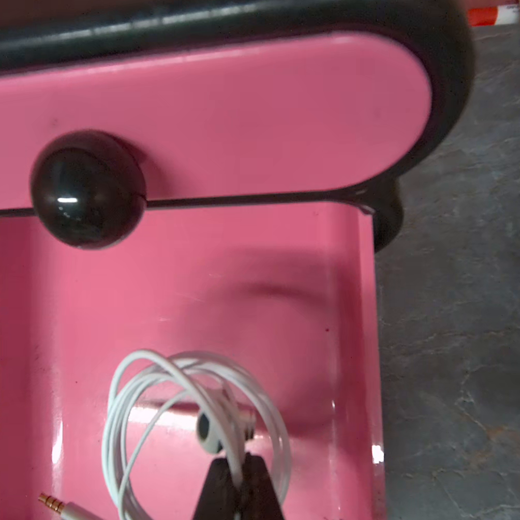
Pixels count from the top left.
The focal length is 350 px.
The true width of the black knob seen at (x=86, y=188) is 2.9 cm.
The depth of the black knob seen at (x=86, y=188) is 8.9 cm.
